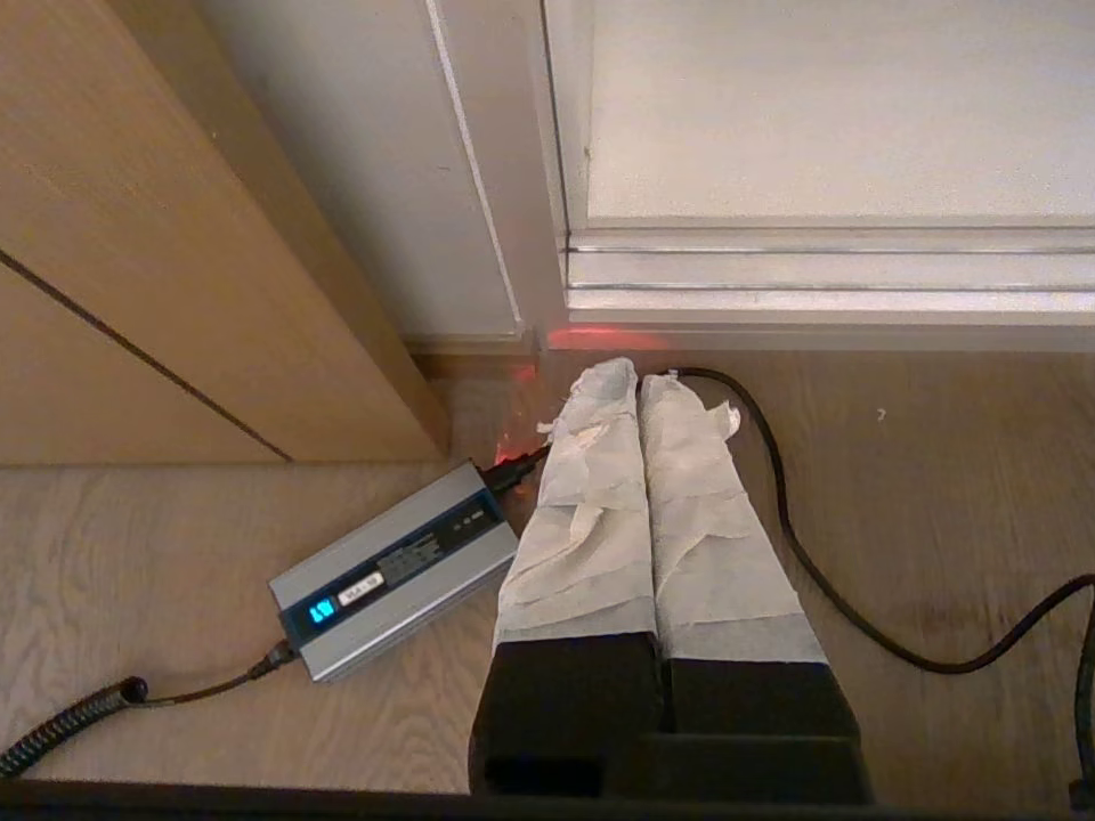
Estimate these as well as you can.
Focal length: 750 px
real length of the small grey power box (mm):
220
the small grey power box physical width (mm):
105
the small grey power box range from camera (mm):
674
